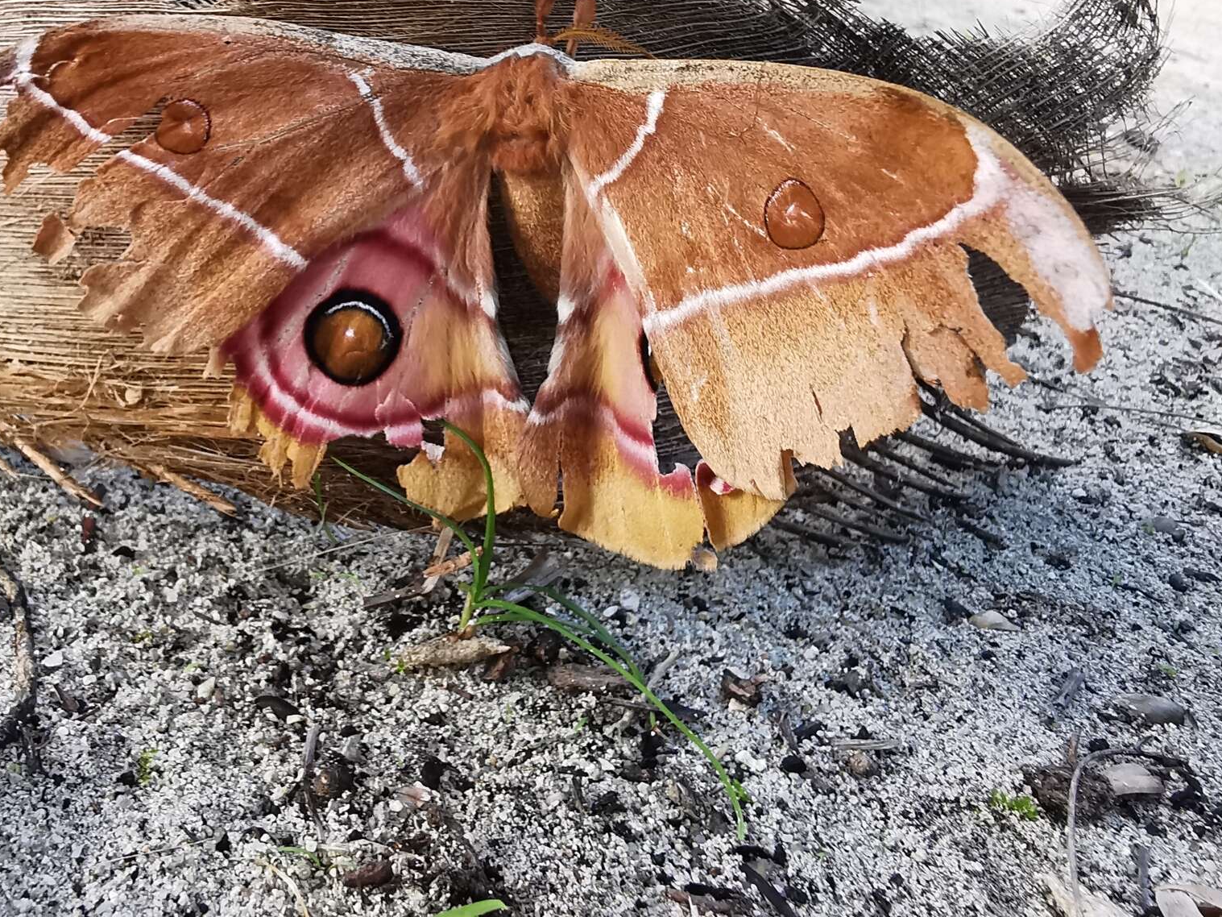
For this image, determine the depth of the green grass blade @ column 412, row 505. Report lengths in cm. No need to be exact. Write numbers in words.
seventeen centimetres
Could you estimate how far the moth is from the camera, in cm? No need to be exact. Write numbers in words.
sixteen centimetres
How far into the scene is the spot at column 262, row 277, counting from the camera, in cm? No need to be exact. Write numbers in words.
sixteen centimetres
how far away is the spot at column 813, row 122 from the camera in this shot
Report lengths in cm. No need to be exact. Write numbers in words.
fifteen centimetres
what depth is the spot at column 714, row 199 at
Report lengths in cm. No need to be exact. Write numbers in words.
sixteen centimetres
